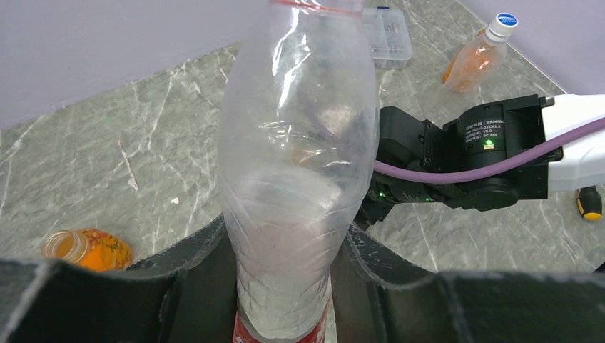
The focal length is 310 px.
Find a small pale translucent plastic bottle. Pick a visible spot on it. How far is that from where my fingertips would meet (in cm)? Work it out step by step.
Where the fingertips would meet: pixel (289, 209), depth ≈ 14.9 cm
Small pale translucent plastic bottle: pixel (477, 61), depth ≈ 46.8 cm
Ahead = object depth - fingertip depth = 46.8 - 14.9 = 31.9 cm
Right of the fingertips ≈ 27.6 cm
Down from the fingertips ≈ -18.9 cm
Straight-line distance = √(ahead² + right² + down²) = √(31.9² + 27.6² + (-18.9)²) = 46.2 cm
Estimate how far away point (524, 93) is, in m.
0.634
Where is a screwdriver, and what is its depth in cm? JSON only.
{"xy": [588, 196], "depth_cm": 50.6}
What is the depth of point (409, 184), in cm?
29.9
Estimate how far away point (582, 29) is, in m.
0.613
